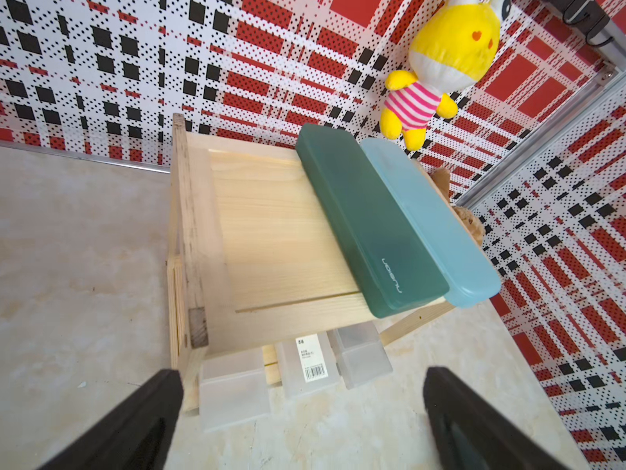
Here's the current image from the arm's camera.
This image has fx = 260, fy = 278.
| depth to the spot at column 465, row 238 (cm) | 30.3 |
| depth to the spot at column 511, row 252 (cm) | 72.9 |
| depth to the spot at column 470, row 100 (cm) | 56.3 |
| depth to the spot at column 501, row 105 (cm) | 59.0 |
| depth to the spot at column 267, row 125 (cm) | 50.0 |
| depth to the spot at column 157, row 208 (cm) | 41.8 |
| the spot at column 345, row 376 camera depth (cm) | 36.6 |
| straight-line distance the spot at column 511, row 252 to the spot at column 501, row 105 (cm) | 35.9 |
